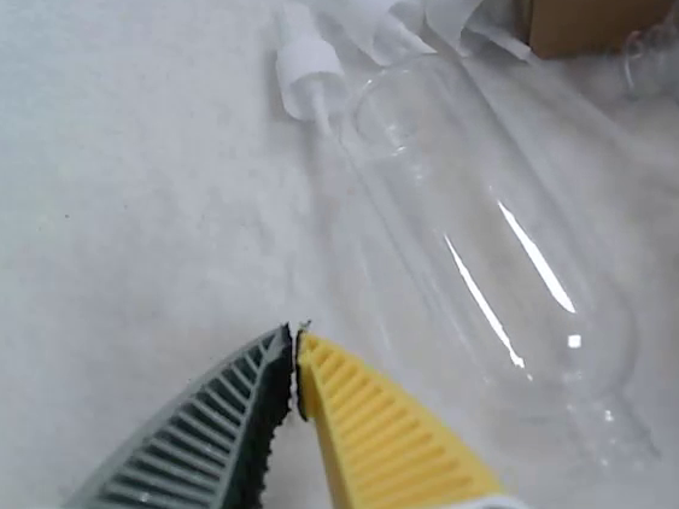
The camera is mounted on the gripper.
Find the depth of point (634, 310). (Unit: metres)

About 0.145 meters

Which sits closer to the camera, point (409, 175) or point (133, 490), in this frame?

Point (133, 490)

Of point (290, 57) and point (612, 92), is the latter farther from the camera? (yes/no)

No

Point (332, 205) — depth, in metres?

About 0.182 meters

In this picture, how far from the camera is point (432, 174), in metres?

About 0.175 meters

